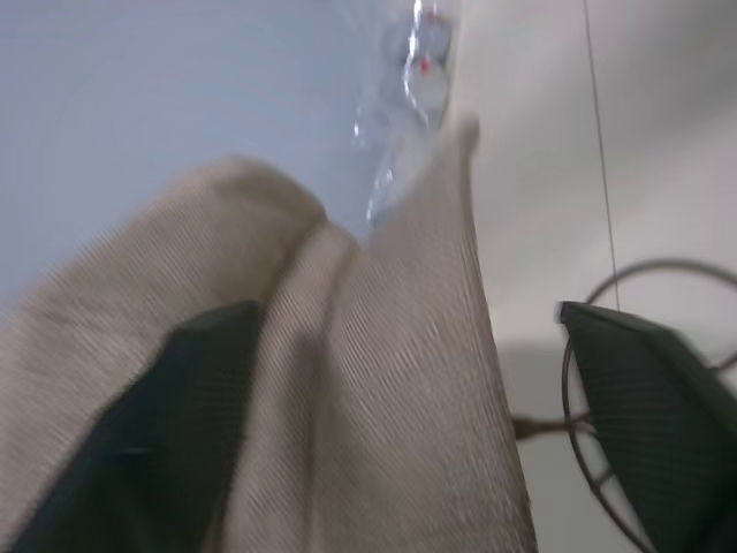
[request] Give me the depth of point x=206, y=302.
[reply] Approximately 11.4 cm.
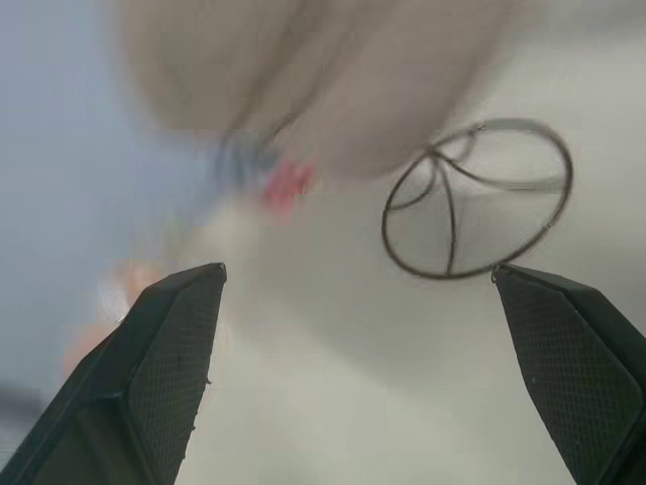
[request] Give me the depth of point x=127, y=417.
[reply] Approximately 5.8 cm.
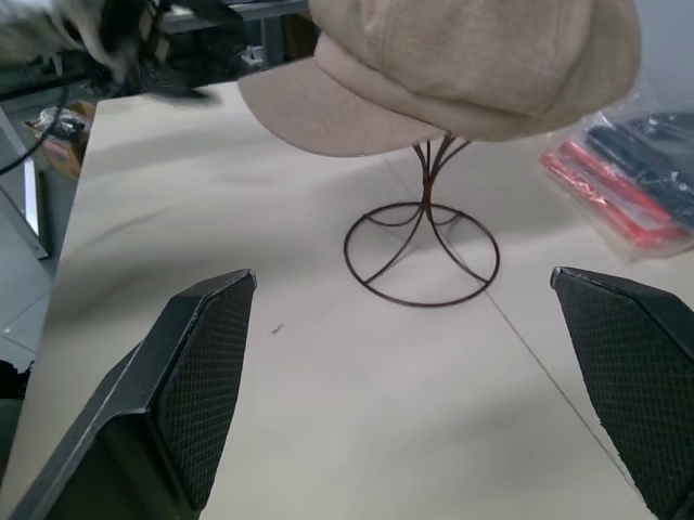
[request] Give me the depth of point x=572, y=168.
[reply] Approximately 51.2 cm.
